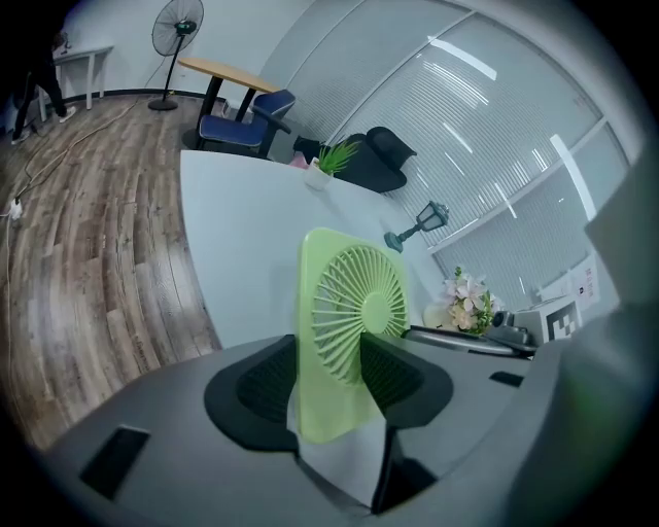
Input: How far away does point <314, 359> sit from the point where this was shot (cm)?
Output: around 8.7 centimetres
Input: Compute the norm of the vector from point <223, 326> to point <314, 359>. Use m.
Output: around 0.085 metres
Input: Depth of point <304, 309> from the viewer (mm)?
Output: around 92 millimetres
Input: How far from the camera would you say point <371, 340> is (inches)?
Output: around 3.5 inches
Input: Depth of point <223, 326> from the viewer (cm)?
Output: around 11.3 centimetres
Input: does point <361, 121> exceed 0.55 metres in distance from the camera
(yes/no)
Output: yes
